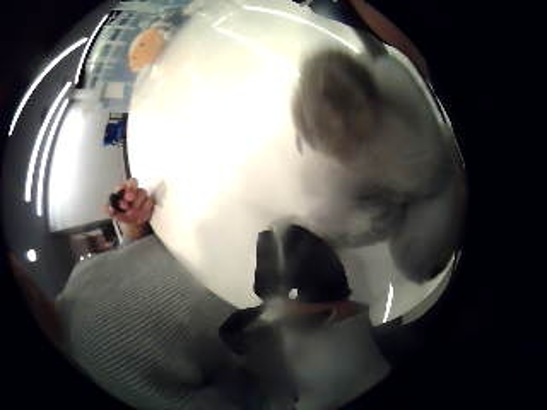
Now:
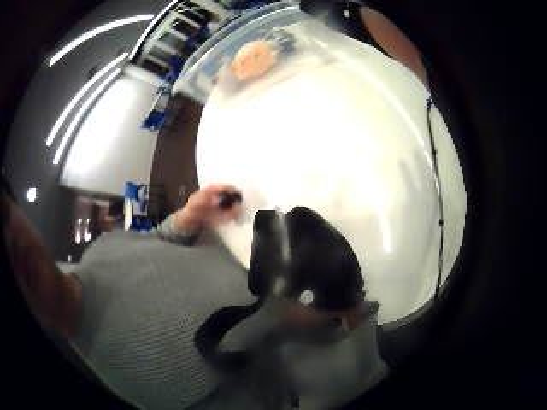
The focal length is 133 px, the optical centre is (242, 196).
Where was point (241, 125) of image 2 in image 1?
[146, 117]
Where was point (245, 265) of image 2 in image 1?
[177, 261]
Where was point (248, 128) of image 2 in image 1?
[149, 118]
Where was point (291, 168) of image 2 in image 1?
[175, 145]
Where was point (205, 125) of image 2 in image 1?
[129, 129]
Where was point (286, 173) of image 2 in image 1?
[173, 153]
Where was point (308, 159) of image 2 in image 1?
[185, 128]
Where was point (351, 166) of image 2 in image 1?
[224, 112]
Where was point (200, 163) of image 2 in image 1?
[132, 168]
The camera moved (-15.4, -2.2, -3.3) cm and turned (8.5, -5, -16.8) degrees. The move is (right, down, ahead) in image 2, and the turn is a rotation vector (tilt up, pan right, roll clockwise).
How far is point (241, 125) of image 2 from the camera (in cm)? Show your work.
In image 1: (146, 117)
Lens distortion: too large to triangulate
Estimated depth ≈ 33.4 cm
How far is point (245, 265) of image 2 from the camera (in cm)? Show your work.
In image 1: (177, 261)
Lens distortion: too large to triangulate
Estimated depth ≈ 26.0 cm
